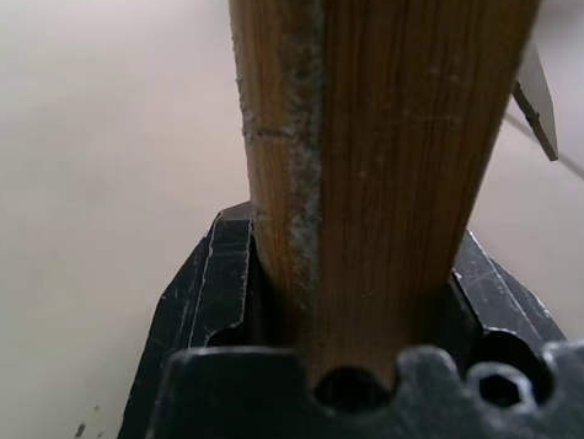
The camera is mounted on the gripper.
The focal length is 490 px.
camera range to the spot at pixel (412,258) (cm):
6.4
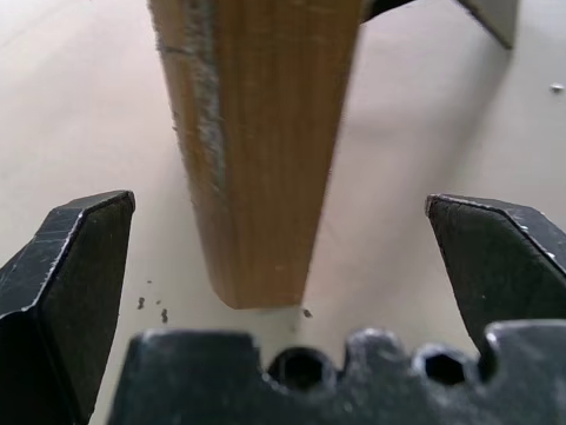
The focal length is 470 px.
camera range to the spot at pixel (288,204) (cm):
9.5
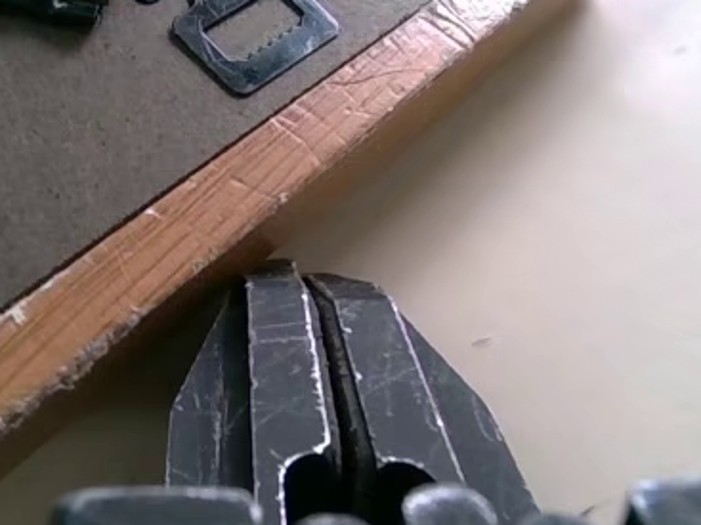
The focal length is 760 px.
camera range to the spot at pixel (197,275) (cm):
8.6
